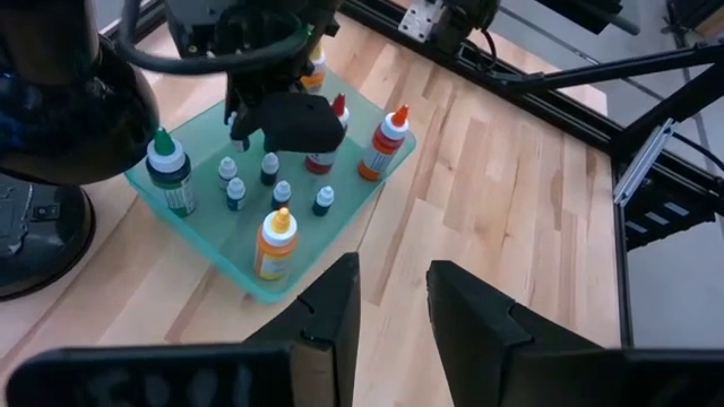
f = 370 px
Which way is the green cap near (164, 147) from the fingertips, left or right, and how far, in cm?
left: 17.2 cm
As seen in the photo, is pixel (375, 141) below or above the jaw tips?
above
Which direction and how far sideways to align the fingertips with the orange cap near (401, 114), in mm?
right: 26 mm
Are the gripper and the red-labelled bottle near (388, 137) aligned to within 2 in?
yes
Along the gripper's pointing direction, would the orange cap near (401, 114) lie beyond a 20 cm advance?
yes
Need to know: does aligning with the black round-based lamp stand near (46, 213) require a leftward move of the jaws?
yes
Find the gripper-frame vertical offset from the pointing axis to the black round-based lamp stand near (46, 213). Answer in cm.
down: 5.5 cm
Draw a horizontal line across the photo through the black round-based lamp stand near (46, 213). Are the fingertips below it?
yes
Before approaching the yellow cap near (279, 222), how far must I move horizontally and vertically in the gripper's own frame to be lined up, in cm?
left: 7.8 cm and down: 5.5 cm
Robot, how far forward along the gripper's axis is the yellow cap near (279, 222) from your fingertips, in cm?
17.2 cm
